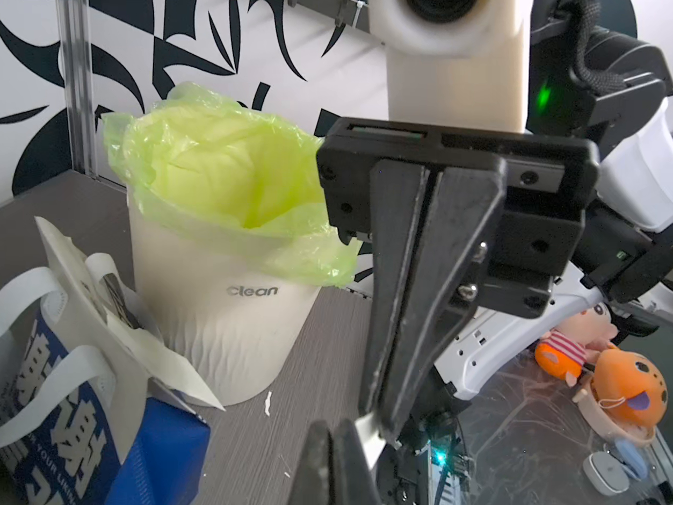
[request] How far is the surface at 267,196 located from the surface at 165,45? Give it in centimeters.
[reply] It comes to 35.2 centimeters.
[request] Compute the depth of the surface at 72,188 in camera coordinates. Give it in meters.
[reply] That's 0.710 meters.
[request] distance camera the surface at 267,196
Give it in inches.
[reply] About 21.5 inches from the camera.
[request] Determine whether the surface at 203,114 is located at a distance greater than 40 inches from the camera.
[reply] No
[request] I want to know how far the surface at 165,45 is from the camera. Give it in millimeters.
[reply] 634 millimeters.
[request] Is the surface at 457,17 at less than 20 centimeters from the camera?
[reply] Yes
